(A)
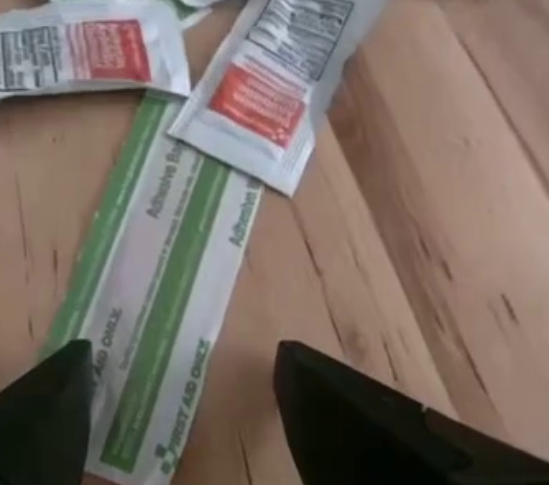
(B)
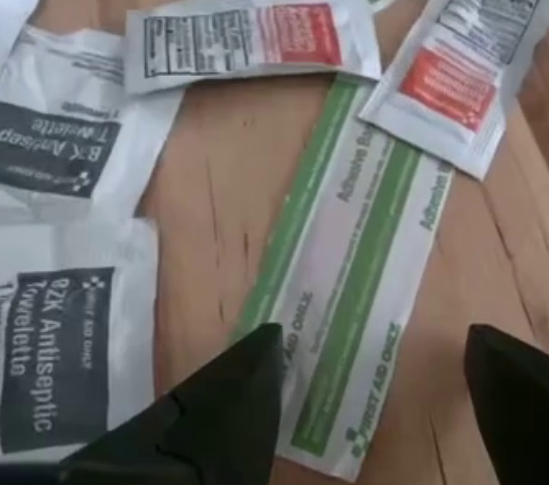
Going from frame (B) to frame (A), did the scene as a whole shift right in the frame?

no

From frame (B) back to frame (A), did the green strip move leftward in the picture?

yes

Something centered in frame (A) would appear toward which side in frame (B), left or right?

right

